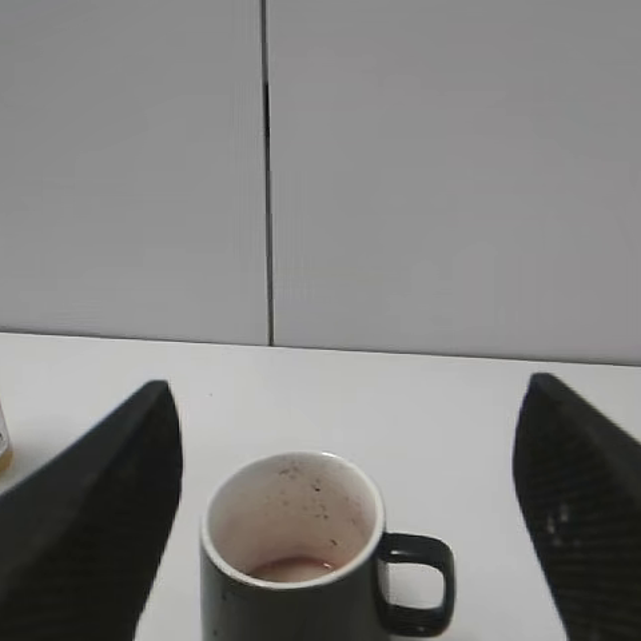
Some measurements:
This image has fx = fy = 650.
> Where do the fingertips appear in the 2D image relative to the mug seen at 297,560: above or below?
Above.
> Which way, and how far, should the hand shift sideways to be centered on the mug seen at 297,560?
Left by 27 mm.
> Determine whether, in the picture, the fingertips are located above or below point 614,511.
Above.
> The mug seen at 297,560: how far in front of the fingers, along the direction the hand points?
160 mm.
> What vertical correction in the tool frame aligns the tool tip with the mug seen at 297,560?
Down by 197 mm.
